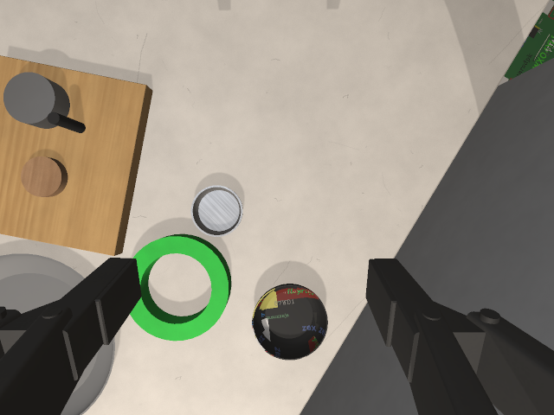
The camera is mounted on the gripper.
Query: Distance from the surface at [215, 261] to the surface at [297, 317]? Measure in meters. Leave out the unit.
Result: 0.11
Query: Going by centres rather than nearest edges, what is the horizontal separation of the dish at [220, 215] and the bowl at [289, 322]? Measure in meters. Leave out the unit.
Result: 0.14
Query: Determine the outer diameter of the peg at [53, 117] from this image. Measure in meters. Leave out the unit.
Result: 0.01
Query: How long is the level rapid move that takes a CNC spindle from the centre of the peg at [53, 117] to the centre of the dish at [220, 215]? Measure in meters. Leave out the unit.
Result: 0.17
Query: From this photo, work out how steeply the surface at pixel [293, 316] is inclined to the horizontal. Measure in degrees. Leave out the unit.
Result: 0
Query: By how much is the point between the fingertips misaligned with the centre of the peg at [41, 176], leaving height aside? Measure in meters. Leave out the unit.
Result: 0.24
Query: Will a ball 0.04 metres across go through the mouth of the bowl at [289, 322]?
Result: Yes.
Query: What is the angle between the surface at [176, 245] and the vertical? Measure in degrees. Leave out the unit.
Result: 90
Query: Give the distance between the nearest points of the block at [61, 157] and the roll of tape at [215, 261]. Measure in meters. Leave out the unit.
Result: 0.02
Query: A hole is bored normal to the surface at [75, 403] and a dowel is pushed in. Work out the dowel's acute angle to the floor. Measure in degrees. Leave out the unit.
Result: 63
